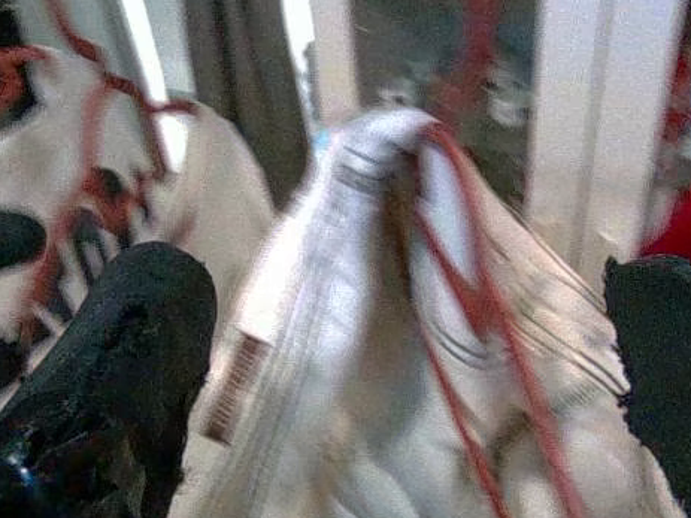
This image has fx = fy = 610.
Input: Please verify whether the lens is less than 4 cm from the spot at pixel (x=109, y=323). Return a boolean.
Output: False
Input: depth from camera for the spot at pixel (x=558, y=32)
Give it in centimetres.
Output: Looks like 59.5 cm.
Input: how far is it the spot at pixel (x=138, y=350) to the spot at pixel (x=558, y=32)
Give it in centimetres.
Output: Around 62.3 cm.
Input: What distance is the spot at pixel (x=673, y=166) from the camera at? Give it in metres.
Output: 0.651 m or so.
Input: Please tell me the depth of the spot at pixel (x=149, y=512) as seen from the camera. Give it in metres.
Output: Around 0.074 m.
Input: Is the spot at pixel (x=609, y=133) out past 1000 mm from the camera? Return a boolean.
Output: False
